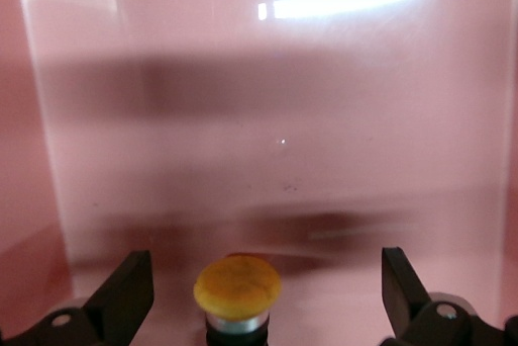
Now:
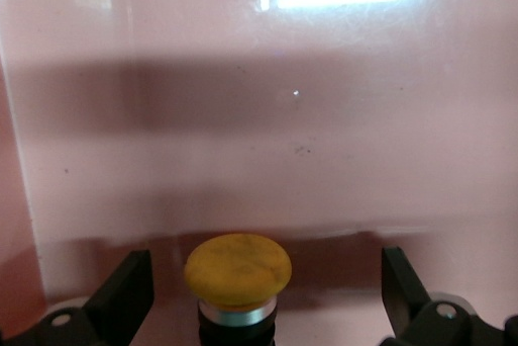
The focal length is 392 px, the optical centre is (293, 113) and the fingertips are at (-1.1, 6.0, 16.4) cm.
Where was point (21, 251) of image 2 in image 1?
[48, 226]
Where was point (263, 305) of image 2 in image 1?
[258, 315]
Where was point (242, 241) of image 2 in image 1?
[241, 263]
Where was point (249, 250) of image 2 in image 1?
[247, 271]
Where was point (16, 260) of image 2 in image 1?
[44, 234]
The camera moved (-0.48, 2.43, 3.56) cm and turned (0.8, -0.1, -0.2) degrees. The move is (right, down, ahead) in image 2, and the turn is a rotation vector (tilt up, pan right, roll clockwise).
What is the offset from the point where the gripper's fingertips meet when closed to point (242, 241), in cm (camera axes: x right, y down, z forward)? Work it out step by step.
Same point in image 1: (241, 263)
Lens distortion: small
Without the rotation = (241, 263) rotated by (-0.8, 0.1, 0.2) degrees = (241, 269)
Shift in y = 269 − 241 = 28 px
Pixels from centre = 269 − 113 = 156 px
Depth = (focal length × move down − pixels from centre × move ahead) ÷ shift = (392 × 2.43 − 156 × 3.56) ÷ 28 = (952.56 − 555.36) ÷ 28 = 397.2 ÷ 28 = 14.2 cm
Right of the camera = (x − centre x) × depth ÷ focal length = (242 − 293) × 14.2 ÷ 392 = -1.8 cm
Down from the camera = (y − centre y) × depth ÷ focal length = (241 − 113) × 14.2 ÷ 392 = 4.6 cm
Offset = (right, down, depth) − fingertips = (-1.8, 4.6, 14.2) − (-1.1, 6.0, 16.4) = (-0.7, -1.4, -2.2) cm
Between the fingers? maybe
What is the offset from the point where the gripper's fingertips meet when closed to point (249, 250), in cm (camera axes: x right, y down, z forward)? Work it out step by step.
Same point in image 1: (247, 271)
Lens distortion: small
Without the rotation = (247, 271) rotated by (-0.8, 0.1, 0.2) degrees = (247, 277)
Shift in y = 277 − 250 = 27 px
Pixels from centre = 277 − 113 = 164 px
Depth = (focal length × move down − pixels from centre × move ahead) ÷ shift = (392 × 2.43 − 164 × 3.56) ÷ 27 = (952.56 − 583.84) ÷ 27 = 368.72 ÷ 27 = 13.7 cm
Right of the camera = (x − centre x) × depth ÷ focal length = (249 − 293) × 13.7 ÷ 392 = -1.5 cm
Down from the camera = (y − centre y) × depth ÷ focal length = (250 − 113) × 13.7 ÷ 392 = 4.8 cm
Offset = (right, down, depth) − fingertips = (-1.5, 4.8, 13.7) − (-1.1, 6.0, 16.4) = (-0.4, -1.2, -2.7) cm
Between the fingers? maybe
